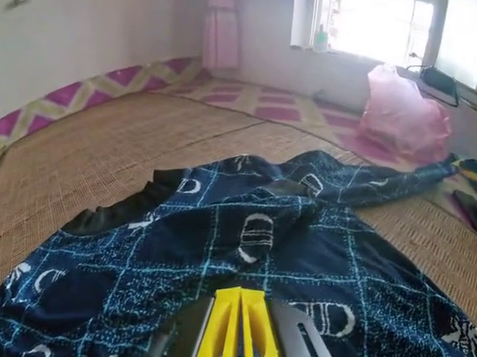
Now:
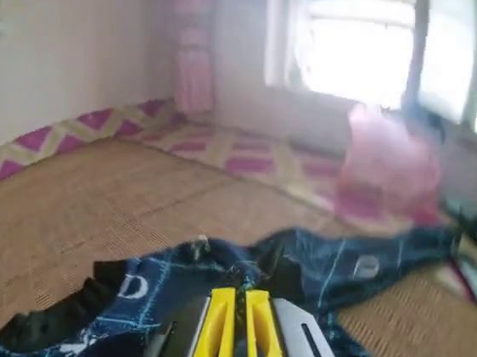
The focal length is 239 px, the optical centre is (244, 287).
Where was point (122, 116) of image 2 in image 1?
[149, 73]
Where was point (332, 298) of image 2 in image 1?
[349, 198]
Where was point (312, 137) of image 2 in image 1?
[335, 93]
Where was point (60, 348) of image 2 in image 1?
[128, 226]
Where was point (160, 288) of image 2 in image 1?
[211, 187]
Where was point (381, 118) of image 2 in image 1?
[397, 76]
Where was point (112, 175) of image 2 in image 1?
[150, 120]
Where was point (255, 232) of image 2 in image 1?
[285, 157]
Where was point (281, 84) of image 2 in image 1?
[307, 46]
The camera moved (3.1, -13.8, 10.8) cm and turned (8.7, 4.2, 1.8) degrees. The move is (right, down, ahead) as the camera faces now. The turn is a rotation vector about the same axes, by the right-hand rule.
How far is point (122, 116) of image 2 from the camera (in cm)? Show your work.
In image 1: (149, 73)
Lens distortion: too large to triangulate
Estimated depth ≈ 145.1 cm
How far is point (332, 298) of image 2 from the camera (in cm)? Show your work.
In image 1: (349, 198)
Lens distortion: too large to triangulate
Estimated depth ≈ 39.0 cm
